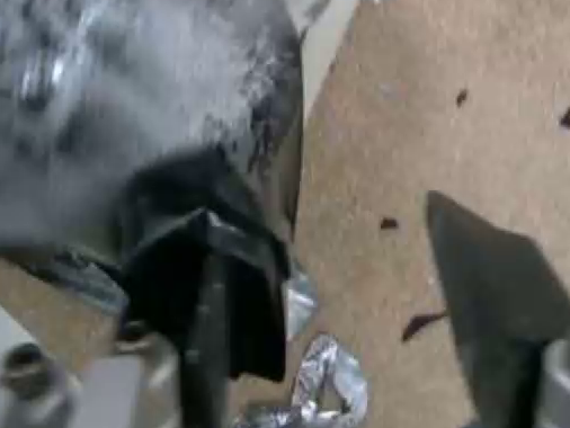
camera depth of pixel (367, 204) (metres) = 0.44
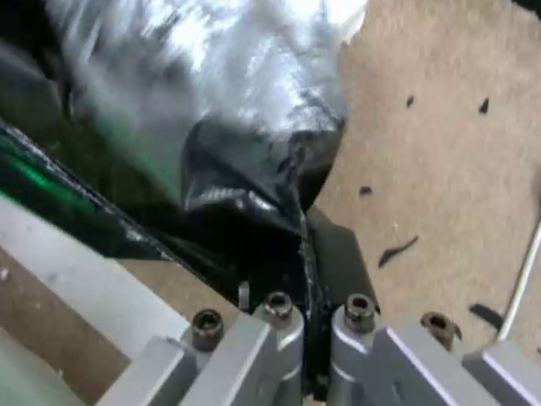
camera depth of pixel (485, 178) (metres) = 0.46
